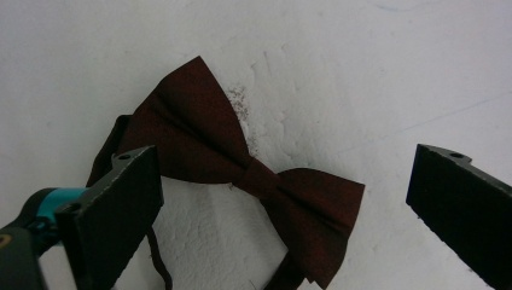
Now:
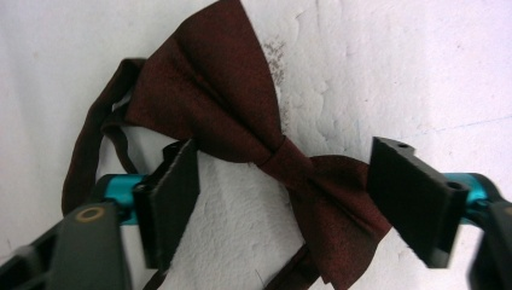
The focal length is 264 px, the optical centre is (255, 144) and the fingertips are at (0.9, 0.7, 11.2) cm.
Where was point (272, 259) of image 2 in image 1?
[262, 268]
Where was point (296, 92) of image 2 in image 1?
[260, 123]
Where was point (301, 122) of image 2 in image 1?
[268, 147]
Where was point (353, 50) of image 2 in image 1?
[300, 84]
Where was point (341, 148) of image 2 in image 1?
[305, 163]
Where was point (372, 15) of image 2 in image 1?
[310, 56]
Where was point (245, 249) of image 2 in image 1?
[238, 263]
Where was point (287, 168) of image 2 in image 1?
[258, 180]
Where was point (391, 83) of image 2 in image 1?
[336, 106]
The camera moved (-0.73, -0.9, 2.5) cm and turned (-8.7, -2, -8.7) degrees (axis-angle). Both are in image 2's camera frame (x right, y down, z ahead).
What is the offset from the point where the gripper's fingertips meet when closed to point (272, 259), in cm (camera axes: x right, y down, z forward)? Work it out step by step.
Match in image 1: (262, 268)
Lens distortion: small
With the camera's turn undone = (262, 268) rotated by (8.7, 2, 8.7) degrees = (256, 222)
Shift in y = 222 − 259 = -37 px
Pixels from centre = 222 − 144 = 78 px
Depth = (focal length × move down − pixels from centre × move ahead) / shift = (264 × (-0.9) − 78 × 2.5) / (-37) = (-237.6 − 195) / (-37) = -432.6 / (-37) = 11.7 cm
Right of the camera = (x − centre x) × depth / focal length = (272 − 255) × 11.7 / 264 = 0.8 cm
Down from the camera = (y − centre y) × depth / focal length = (259 − 144) × 11.7 / 264 = 5.1 cm
From the fingertips = (right, down, depth) − fingertips = (0.8, 5.1, 11.7) − (0.9, 0.7, 11.2) = (-0.1, 4.4, 0.5) cm
Is that point where the fingertips would close? no
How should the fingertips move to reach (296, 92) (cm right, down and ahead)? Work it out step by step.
Match in image 1: (260, 123)
Lens distortion: small
With the camera's turn undone = (260, 123) rotated by (8.7, 2, 8.7) degrees = (276, 84)
Shift in x = 276 − 296 = -20 px
Pixels from centre = 276 − 255 = 21 px
Depth = (focal length × move right − pixels from centre × move ahead) / shift = (264 × (-0.73) − 21 × 2.5) / (-20) = (-192.72 − 52.5) / (-20) = -245.22 / (-20) = 12.3 cm
Right of the camera = (x − centre x) × depth / focal length = (296 − 255) × 12.3 / 264 = 1.9 cm
Down from the camera = (y − centre y) × depth / focal length = (92 − 144) × 12.3 / 264 = -2.4 cm
From the fingertips = (right, down, depth) − fingertips = (1.9, -2.4, 12.3) − (0.9, 0.7, 11.2) = (1.0, -3.1, 1.1) cm
Is that point where the fingertips would close? no
